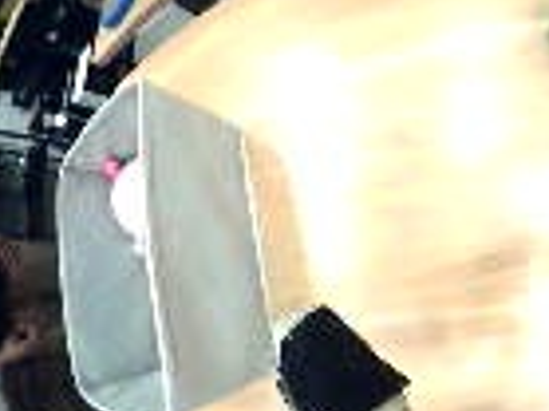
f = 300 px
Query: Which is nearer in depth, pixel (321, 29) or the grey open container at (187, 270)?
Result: The grey open container at (187, 270)
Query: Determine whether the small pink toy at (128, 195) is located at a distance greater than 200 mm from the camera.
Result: Yes
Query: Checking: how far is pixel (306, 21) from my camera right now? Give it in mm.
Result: 382 mm
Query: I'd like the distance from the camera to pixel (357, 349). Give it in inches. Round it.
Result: 6 in
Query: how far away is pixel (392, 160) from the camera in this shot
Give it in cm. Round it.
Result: 29 cm
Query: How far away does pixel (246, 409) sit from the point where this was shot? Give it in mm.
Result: 335 mm
